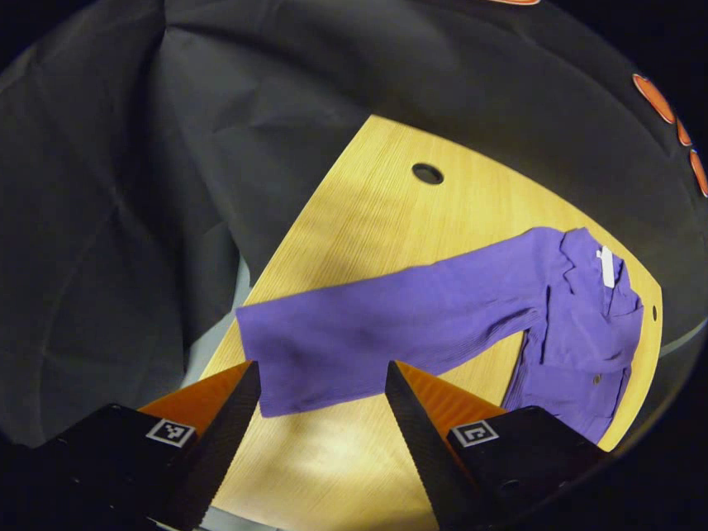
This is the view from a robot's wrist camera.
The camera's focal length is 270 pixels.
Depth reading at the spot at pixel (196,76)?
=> 13.2 inches
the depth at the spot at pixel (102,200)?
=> 11.8 inches
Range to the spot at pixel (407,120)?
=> 17.8 inches
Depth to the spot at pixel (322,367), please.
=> 8.7 inches
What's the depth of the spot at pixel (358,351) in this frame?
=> 9.3 inches
